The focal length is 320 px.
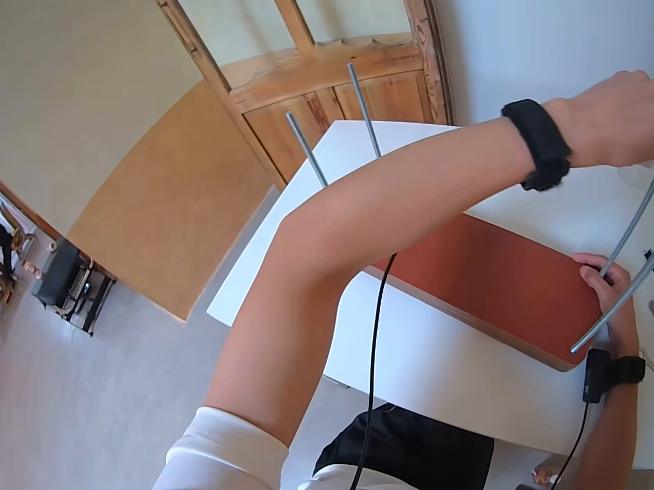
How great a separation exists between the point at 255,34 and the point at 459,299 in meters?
1.366

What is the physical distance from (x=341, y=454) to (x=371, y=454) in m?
0.063

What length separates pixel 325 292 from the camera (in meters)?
0.215

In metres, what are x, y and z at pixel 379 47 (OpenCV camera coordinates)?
(0.165, -0.646, 0.874)

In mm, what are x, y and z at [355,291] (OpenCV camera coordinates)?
(42, 69, 468)

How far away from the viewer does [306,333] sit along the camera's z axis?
0.645 feet

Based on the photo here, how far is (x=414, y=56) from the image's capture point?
871 millimetres

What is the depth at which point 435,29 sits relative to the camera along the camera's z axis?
83.1cm

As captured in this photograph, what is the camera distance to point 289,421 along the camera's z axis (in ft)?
0.600

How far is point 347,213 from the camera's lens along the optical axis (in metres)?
0.212

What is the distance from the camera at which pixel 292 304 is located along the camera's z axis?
199 mm

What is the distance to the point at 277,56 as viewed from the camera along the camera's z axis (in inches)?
49.36

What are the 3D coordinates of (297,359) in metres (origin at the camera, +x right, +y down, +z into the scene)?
(-0.019, 0.071, 0.189)

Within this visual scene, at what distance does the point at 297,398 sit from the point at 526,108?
24.3 centimetres

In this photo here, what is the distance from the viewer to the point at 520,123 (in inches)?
6.49
